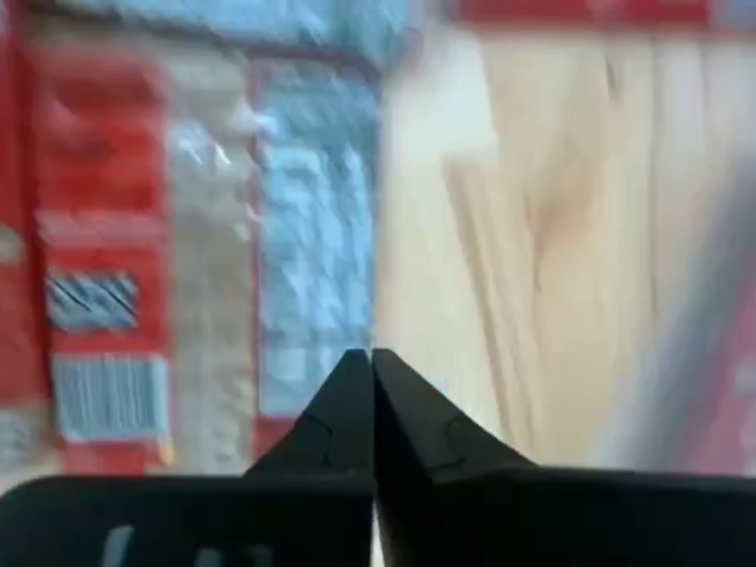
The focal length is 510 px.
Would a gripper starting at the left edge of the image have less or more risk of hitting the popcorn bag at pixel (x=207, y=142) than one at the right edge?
more
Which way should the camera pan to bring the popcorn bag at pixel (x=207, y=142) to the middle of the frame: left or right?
left
